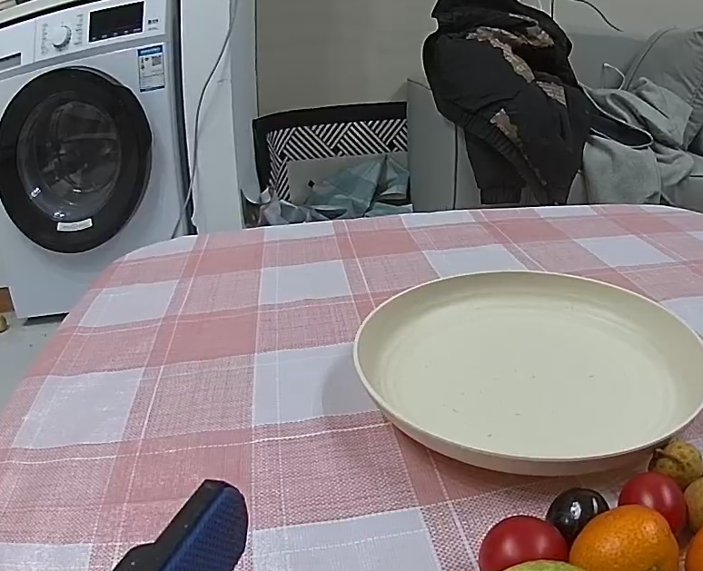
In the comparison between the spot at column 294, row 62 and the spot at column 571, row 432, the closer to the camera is the spot at column 571, row 432.
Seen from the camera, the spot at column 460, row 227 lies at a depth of 56 cm.
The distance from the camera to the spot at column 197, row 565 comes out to 9 cm.
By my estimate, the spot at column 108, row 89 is 123 cm from the camera.
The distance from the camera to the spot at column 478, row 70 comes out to 112 cm.
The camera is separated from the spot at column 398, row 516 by 22 cm.
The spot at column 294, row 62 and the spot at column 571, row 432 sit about 181 cm from each other.
